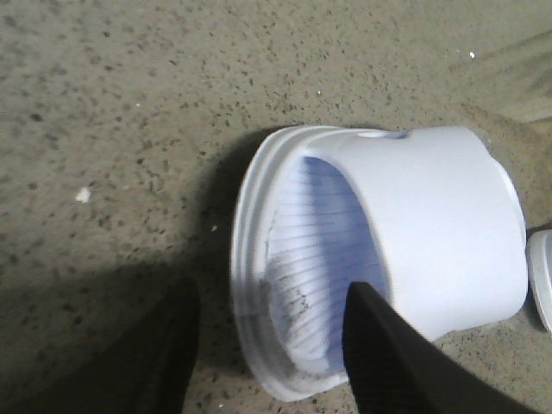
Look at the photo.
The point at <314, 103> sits 20.5 centimeters from the camera.
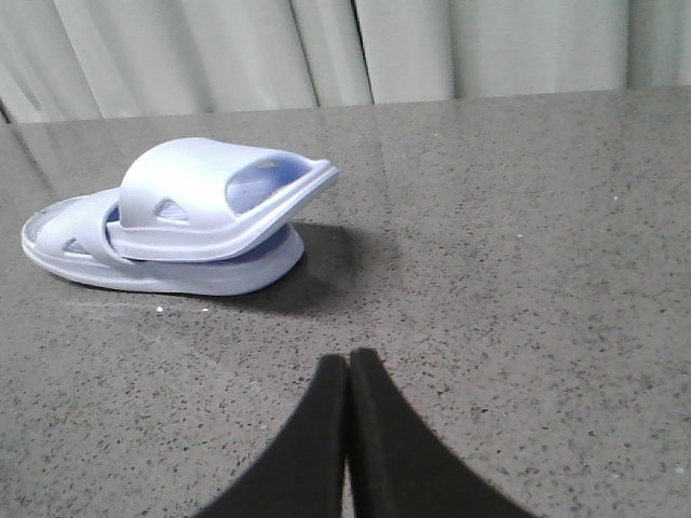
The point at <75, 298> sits 40.5 centimeters from the camera.
